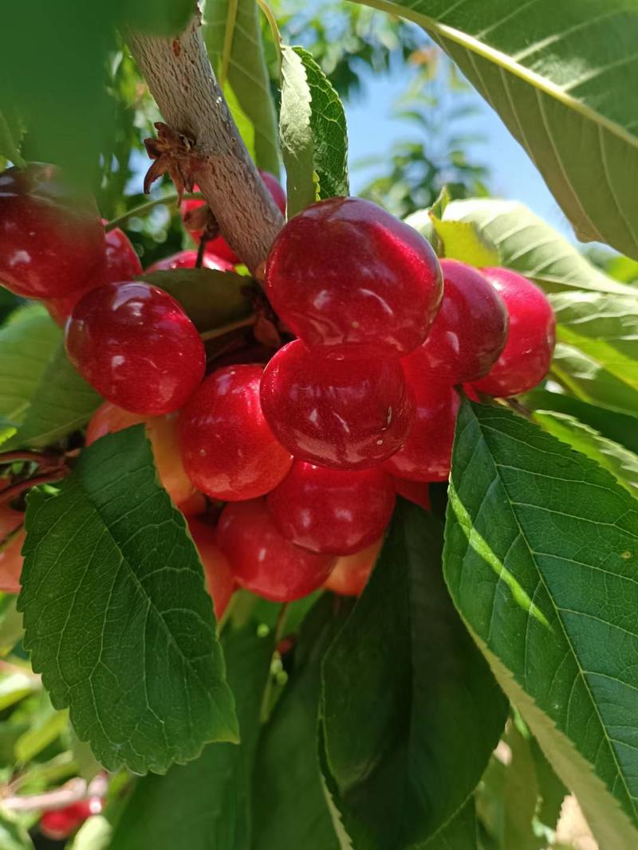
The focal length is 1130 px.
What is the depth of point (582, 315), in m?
0.25
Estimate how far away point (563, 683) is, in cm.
17.0
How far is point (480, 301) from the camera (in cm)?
19.2
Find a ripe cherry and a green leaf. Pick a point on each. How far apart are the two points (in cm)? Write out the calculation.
Ripe cherry: pixel (354, 280), depth ≈ 16.6 cm
Green leaf: pixel (123, 612), depth ≈ 18.5 cm
Offset in the image plane ≈ 6.4 cm
Depth offset = 18.5 - 16.6 = 1.9 cm
Total distance = sqrt(offset in the image plane^2 + depth offset^2) = sqrt(6.4^2 + 1.9^2) = 6.7 cm
